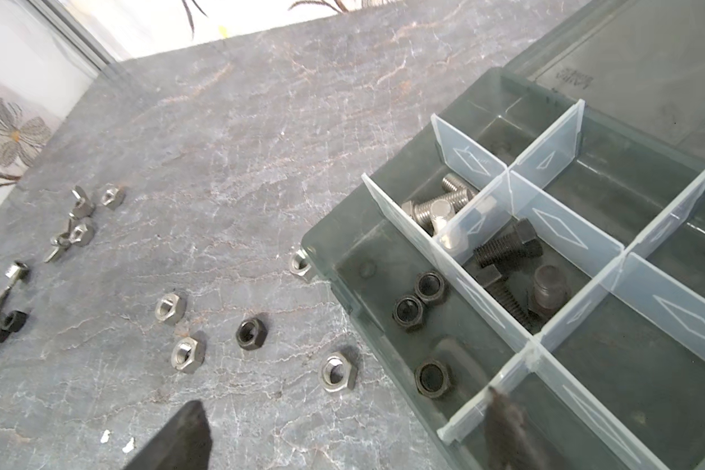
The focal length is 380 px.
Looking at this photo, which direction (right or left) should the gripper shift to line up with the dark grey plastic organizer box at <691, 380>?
right
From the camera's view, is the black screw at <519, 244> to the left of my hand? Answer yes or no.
no
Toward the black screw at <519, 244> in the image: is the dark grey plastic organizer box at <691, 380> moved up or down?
up
